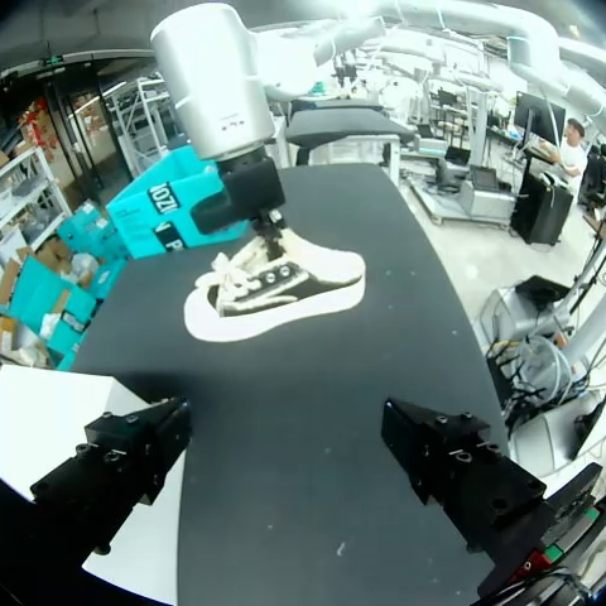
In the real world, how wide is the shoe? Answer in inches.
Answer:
around 4.8 inches
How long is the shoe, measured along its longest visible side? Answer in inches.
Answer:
around 10.2 inches
